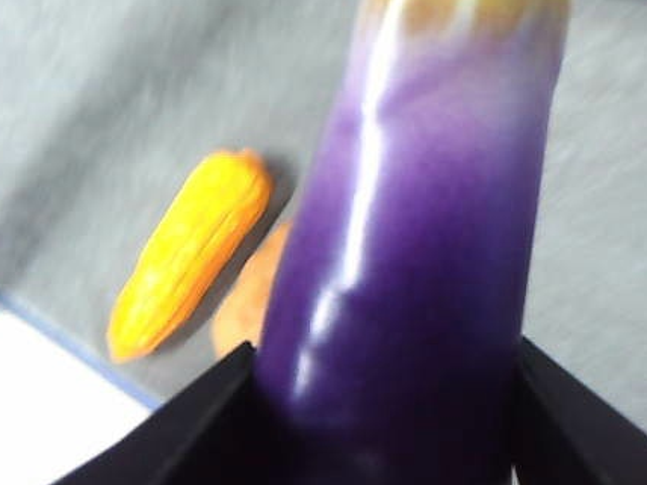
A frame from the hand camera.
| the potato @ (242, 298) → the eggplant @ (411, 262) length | 26.3 centimeters. |
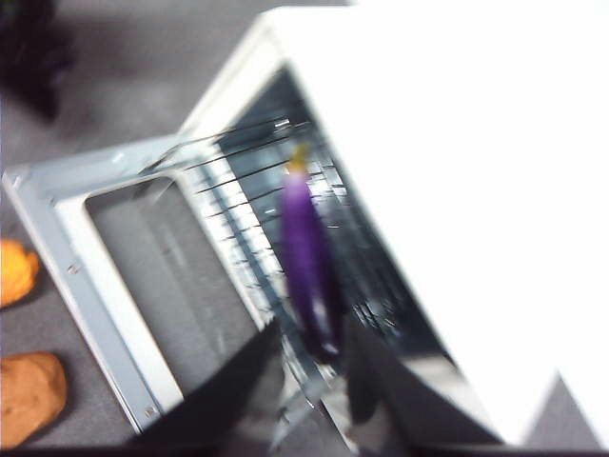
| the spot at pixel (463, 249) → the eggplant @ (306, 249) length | 12.8 centimeters. |
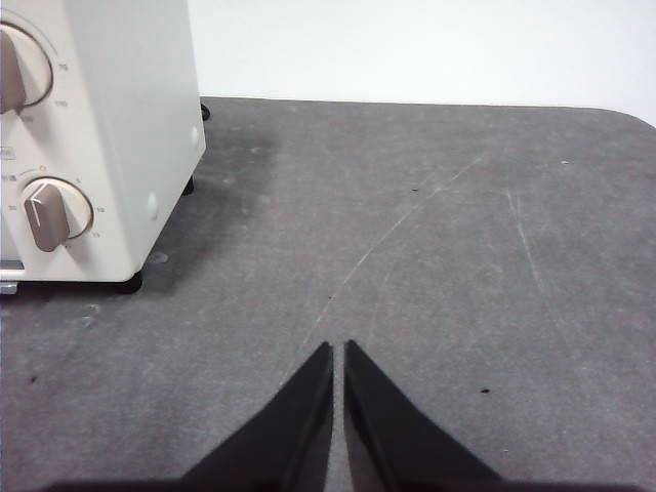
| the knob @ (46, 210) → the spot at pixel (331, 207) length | 23.9 centimeters. |
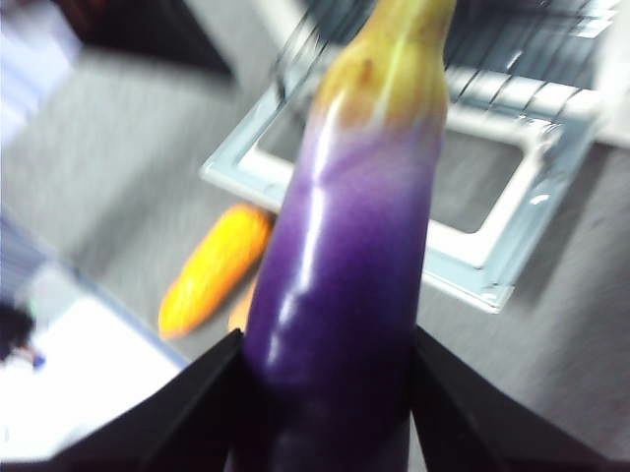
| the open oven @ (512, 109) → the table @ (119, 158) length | 45.3 centimeters. |
